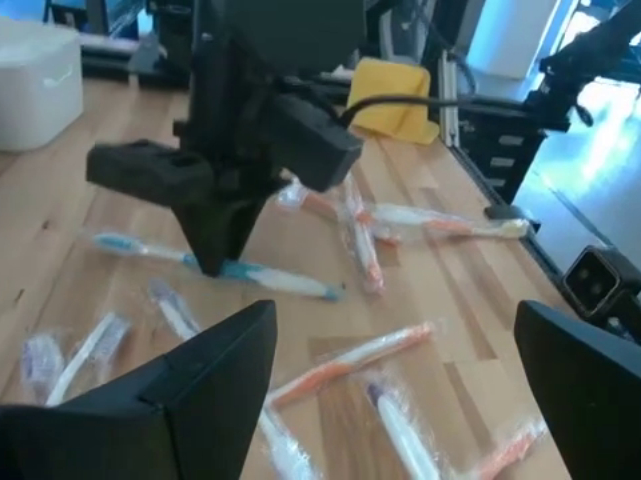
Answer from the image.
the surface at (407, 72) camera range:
22.0 inches
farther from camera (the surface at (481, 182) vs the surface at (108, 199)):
the surface at (481, 182)
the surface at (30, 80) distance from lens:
16.0 inches
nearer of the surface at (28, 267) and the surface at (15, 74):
the surface at (28, 267)
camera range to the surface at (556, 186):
99.1 inches
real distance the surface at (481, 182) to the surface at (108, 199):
15.8 inches
